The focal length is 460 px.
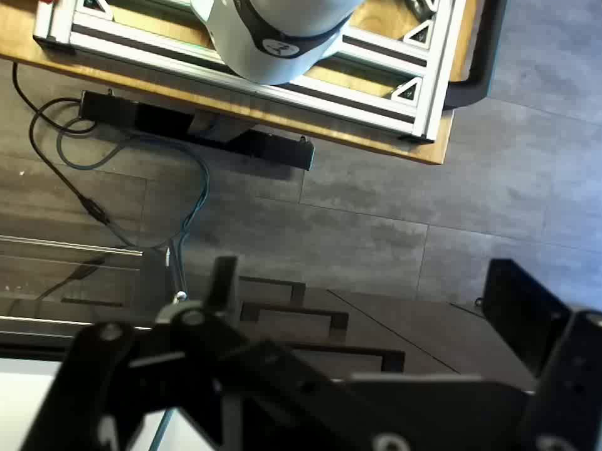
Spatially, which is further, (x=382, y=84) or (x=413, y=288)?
(x=413, y=288)

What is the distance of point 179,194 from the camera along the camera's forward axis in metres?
1.487

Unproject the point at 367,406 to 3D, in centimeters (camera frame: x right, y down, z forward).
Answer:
(1.1, 3.0, 7.8)

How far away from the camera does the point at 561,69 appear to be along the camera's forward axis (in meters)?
1.941

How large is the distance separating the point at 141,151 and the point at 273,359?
4.797 ft

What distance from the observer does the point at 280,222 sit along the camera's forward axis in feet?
5.258

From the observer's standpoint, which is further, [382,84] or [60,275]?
[60,275]

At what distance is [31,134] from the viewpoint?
1.341 m

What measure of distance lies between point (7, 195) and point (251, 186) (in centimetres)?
74.9

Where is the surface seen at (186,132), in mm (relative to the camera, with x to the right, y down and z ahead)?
(-354, -287, 1400)

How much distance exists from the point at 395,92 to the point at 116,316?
1.613ft

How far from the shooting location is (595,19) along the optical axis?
197.4 centimetres

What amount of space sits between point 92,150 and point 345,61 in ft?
3.396

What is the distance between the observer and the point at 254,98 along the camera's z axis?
61.9 centimetres

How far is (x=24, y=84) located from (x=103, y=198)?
0.400 m

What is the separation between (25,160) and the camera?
133.7 cm

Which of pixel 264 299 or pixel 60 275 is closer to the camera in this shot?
pixel 60 275

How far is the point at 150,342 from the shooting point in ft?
0.363

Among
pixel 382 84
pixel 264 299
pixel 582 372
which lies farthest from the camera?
pixel 264 299

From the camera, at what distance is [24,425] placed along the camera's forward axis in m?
0.459

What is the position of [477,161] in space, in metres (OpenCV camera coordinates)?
(0.688, -0.252, 1.849)

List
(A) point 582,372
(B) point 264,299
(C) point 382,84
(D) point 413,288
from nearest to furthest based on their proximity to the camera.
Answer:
(A) point 582,372 < (C) point 382,84 < (B) point 264,299 < (D) point 413,288

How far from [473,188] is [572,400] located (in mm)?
1884
